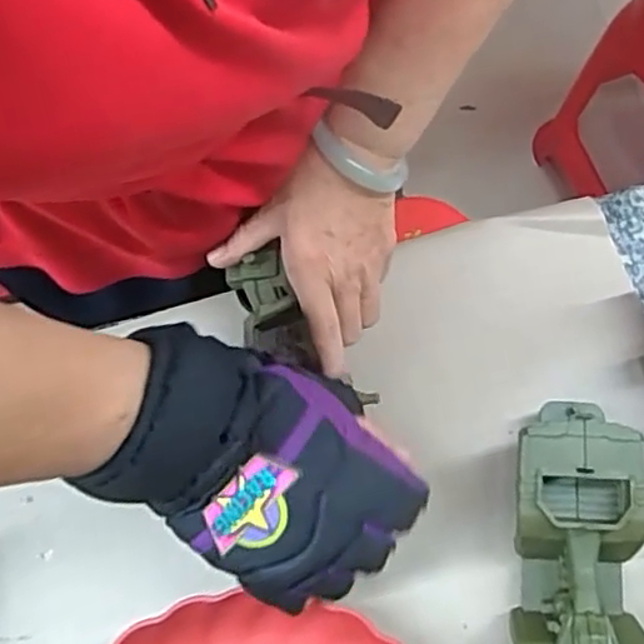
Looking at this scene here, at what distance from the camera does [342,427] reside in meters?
0.394

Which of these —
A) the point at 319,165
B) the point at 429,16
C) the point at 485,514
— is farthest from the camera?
the point at 485,514

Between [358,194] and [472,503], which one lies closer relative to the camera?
[358,194]

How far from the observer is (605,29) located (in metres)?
0.954

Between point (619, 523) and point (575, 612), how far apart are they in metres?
0.054

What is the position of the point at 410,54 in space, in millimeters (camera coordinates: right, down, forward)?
(48, -143, 382)

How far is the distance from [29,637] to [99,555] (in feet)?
0.187

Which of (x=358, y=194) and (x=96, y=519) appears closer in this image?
(x=358, y=194)

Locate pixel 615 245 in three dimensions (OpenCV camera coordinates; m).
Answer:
(0.219, -0.057, 0.521)

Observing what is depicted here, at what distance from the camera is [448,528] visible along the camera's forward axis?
1.612ft

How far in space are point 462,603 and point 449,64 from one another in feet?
1.080

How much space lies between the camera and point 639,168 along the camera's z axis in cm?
132.1

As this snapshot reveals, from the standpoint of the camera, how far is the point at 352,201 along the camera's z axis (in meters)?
0.434

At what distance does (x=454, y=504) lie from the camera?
49.5 cm

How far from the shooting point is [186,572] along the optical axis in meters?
0.524

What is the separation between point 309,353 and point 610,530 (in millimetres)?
211

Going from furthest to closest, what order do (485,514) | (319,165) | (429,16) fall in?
(485,514) > (319,165) > (429,16)

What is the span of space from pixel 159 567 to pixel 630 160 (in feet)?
3.834

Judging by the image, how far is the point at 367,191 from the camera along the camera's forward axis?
0.439 metres

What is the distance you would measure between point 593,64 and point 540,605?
32.87 inches

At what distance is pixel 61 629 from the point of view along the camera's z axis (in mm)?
517

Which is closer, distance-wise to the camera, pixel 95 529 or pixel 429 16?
pixel 429 16

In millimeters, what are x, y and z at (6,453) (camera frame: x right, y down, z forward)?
(-107, 44, 288)
